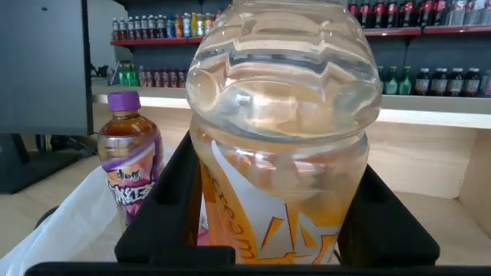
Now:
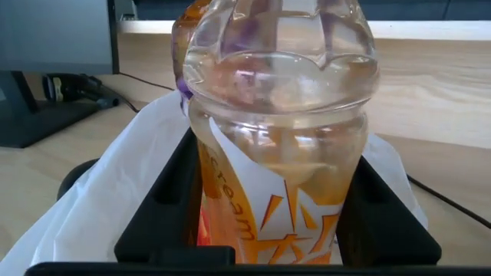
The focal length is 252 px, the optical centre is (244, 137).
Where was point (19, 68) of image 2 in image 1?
[16, 131]
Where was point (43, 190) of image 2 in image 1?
[23, 228]
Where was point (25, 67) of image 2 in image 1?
[20, 130]
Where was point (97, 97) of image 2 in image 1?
[80, 148]
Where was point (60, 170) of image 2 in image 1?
[39, 211]
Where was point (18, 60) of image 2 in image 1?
[15, 125]
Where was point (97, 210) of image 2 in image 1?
[48, 238]
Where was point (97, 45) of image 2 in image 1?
[75, 114]
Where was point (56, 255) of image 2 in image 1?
[16, 265]
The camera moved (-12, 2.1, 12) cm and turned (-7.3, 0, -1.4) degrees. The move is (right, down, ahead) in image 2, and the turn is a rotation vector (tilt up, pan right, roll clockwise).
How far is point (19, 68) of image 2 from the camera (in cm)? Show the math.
Match in image 1: (16, 131)
Lens distortion: small
With the camera's turn undone = (16, 131) rotated by (7.3, 0, 1.4) degrees = (14, 93)
Disparity in y = 93 - 68 = 25 px
Pixels from centre = 93 - 137 = -44 px
Depth = (focal length · move down - pixels from centre · move ahead) / disparity = (252 · 2.1 - (-44) · 12) / 25 = (529.2 - (-528)) / 25 = 1057.2 / 25 = 42.3 cm
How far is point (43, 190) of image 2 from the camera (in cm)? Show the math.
Match in image 1: (23, 228)
Lens distortion: small
With the camera's turn undone = (23, 228) rotated by (7.3, 0, 1.4) degrees = (29, 188)
Disparity in x = 29 - 43 = -14 px
Pixels from centre = 29 - 244 = -215 px
Depth = (focal length · move right - pixels from centre · move ahead) / disparity = (252 · (-12) - (-215) · 12) / (-14) = (-3024 - (-2580)) / (-14) = -444 / (-14) = 31.7 cm
